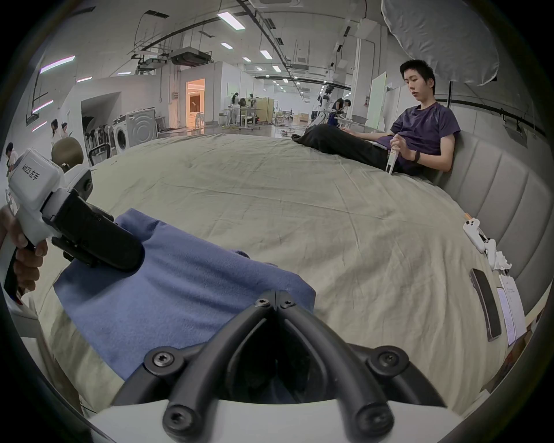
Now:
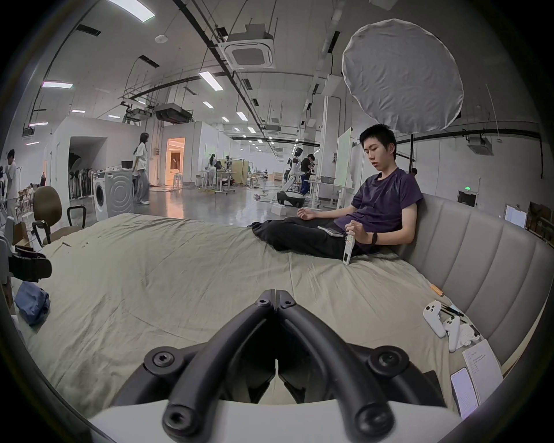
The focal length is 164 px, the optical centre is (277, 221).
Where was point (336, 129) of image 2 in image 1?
[370, 72]
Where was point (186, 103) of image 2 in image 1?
[203, 46]
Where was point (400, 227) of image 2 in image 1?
[439, 154]
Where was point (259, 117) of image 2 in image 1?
[284, 56]
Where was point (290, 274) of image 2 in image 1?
[341, 166]
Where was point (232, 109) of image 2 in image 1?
[255, 48]
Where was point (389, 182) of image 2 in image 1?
[428, 112]
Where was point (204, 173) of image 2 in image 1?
[227, 111]
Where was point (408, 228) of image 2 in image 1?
[446, 156]
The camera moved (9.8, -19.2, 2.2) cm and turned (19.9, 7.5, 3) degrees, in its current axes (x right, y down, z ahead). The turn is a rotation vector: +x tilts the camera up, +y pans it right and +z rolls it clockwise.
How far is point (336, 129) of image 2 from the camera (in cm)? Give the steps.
Same point in image 1: (370, 72)
Lens distortion: too large to triangulate
Depth ≈ 510.7 cm
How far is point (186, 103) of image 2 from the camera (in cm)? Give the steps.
Same point in image 1: (203, 46)
Lens distortion: too large to triangulate
Depth ≈ 522.9 cm
